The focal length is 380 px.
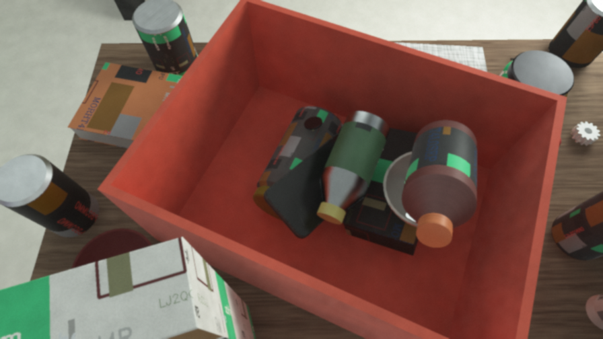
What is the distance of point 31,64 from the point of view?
1.598 meters

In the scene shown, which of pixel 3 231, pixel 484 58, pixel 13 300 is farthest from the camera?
pixel 3 231

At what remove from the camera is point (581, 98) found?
628mm

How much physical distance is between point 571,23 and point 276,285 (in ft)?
2.037

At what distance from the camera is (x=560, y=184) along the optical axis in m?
0.557

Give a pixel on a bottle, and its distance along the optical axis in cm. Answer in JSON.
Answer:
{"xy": [351, 164], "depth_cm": 42.3}

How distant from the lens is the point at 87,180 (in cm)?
56.0

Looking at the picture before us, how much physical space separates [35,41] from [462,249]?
6.272ft

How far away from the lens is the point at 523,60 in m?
0.515

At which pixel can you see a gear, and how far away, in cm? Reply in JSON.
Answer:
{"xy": [585, 133], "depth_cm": 58.0}

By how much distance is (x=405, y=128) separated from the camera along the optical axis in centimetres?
56.7

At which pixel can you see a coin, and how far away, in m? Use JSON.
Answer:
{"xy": [313, 123], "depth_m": 0.500}

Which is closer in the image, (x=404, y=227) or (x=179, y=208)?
(x=404, y=227)

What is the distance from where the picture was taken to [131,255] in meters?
0.207

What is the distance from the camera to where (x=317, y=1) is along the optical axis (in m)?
1.773

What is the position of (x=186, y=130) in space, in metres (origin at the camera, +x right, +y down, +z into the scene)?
(-0.141, -0.047, 0.465)

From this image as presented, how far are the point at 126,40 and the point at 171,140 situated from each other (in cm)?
146.6

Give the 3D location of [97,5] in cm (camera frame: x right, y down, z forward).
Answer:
(-94.2, -76.1, 176.2)

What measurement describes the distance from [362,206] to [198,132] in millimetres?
234

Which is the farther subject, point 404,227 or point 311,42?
point 311,42
